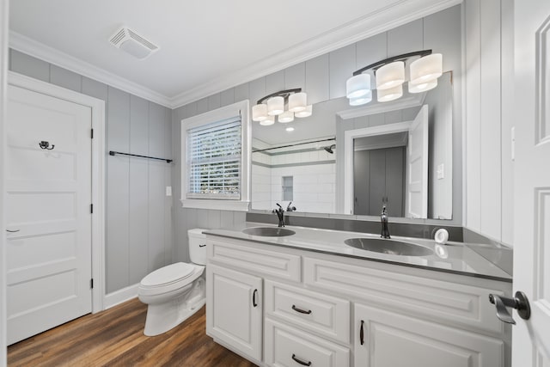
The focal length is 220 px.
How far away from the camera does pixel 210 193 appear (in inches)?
97.2

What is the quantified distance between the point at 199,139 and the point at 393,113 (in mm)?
2056

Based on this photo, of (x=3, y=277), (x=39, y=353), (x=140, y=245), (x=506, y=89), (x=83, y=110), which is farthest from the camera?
(x=140, y=245)

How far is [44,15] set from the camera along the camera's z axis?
1461mm

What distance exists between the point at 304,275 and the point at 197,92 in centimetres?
232

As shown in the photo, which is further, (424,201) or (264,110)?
(264,110)

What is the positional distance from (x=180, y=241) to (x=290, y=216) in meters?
1.62

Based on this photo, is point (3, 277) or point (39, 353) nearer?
point (3, 277)

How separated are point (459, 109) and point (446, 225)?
0.69 metres

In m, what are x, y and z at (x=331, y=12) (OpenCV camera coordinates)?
(0.38, -1.16, 1.47)

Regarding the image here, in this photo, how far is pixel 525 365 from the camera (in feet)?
1.76

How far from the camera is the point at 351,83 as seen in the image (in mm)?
1562

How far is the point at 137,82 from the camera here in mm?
2338

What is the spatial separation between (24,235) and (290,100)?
2403 millimetres

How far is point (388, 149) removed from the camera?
1.52 m

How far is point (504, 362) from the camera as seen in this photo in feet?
2.57

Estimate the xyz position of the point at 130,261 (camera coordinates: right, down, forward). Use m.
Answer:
(-1.58, 0.85, 2.36)

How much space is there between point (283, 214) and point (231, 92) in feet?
4.64

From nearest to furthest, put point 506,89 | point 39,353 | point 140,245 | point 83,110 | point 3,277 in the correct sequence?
point 3,277 → point 506,89 → point 39,353 → point 83,110 → point 140,245

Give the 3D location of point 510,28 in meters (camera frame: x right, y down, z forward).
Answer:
(0.89, -0.59, 0.82)

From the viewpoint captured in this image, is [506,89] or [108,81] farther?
[108,81]

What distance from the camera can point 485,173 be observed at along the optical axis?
1.02m

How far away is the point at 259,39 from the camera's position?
1.73 meters
